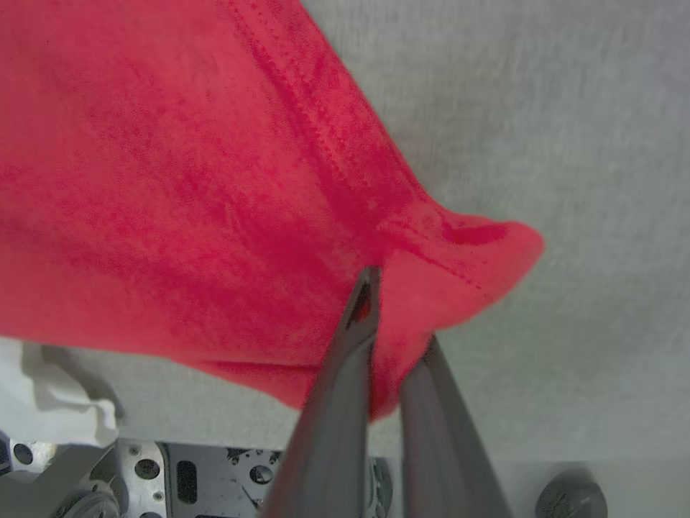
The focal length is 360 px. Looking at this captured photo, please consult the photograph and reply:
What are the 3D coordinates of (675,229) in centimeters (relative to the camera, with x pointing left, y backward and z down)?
(-12.9, -12.2, -1.1)

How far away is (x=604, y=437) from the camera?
15.0 centimetres

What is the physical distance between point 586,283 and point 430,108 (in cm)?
9.1

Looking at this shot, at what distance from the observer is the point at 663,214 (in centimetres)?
12.1

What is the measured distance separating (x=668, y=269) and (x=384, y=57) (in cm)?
13.7

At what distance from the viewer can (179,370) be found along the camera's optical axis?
154mm

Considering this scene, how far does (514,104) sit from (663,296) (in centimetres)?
10.1

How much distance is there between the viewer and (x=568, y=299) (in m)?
0.13

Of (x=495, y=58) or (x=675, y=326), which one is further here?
(x=675, y=326)

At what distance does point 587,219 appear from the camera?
12.2 centimetres

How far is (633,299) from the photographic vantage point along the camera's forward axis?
0.13 m

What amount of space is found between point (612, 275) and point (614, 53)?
80mm

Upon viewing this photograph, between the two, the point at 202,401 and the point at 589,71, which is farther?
the point at 202,401

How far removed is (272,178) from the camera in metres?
0.11

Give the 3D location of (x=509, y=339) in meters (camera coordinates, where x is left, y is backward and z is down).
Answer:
(-0.067, -0.137, 0.033)

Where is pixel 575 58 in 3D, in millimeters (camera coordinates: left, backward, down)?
(-76, -107, -67)

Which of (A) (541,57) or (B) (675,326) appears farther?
(B) (675,326)

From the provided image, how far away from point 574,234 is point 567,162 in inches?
1.08

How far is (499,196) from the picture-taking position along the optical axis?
12.1 centimetres

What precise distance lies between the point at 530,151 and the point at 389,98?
0.170ft

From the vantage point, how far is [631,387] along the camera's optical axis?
0.14 meters
